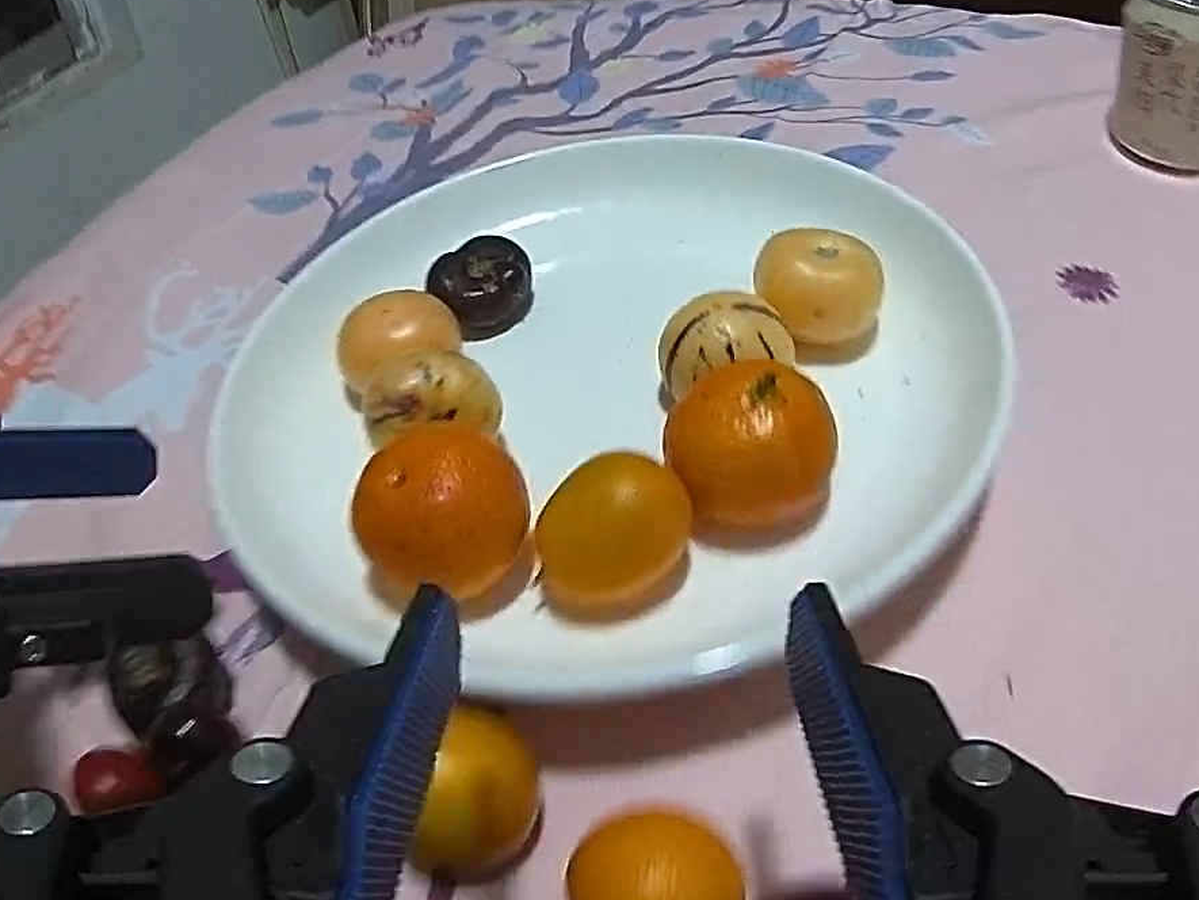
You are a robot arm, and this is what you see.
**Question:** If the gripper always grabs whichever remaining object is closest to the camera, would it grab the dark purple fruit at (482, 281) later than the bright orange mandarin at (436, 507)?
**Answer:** Yes

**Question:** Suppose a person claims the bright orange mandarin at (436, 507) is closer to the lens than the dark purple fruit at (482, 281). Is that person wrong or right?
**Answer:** Right

